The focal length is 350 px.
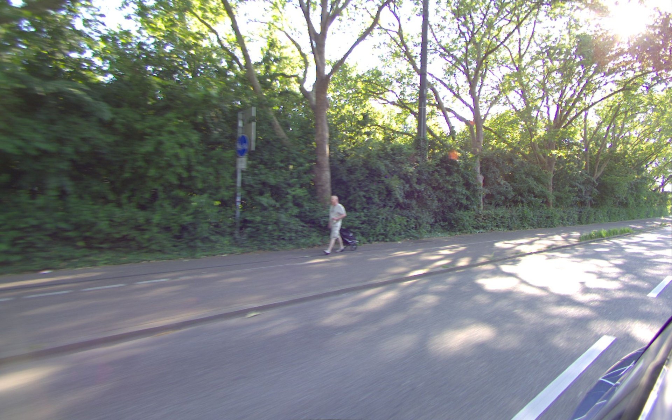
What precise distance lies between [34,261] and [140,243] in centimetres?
188

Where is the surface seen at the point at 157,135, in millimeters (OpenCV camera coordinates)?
(-3938, -1535, 7865)

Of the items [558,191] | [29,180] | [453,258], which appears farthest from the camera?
[558,191]

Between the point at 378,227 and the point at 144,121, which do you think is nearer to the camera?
the point at 144,121

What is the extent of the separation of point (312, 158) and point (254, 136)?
7.16ft

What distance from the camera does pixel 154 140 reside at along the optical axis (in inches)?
323

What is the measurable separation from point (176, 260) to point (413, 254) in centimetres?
619

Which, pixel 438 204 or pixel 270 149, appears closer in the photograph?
pixel 270 149

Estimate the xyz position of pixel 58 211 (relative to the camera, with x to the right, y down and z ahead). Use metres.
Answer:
(-5.88, 0.12, 7.49)

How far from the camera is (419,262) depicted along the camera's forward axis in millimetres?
8781

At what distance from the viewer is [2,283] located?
5708mm

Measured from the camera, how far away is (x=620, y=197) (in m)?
40.4

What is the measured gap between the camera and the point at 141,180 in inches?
331

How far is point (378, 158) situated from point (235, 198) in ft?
22.6

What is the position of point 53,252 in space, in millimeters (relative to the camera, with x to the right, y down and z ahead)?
(-5568, 901, 6952)

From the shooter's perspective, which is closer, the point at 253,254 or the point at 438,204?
the point at 253,254

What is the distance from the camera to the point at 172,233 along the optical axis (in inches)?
343

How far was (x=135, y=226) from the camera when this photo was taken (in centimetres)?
805

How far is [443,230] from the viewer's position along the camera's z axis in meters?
16.4

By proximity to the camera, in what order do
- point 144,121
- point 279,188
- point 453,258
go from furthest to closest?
point 279,188, point 453,258, point 144,121

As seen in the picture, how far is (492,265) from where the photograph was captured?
9243 mm

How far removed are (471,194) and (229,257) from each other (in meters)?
13.8

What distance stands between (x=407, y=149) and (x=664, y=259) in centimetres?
891
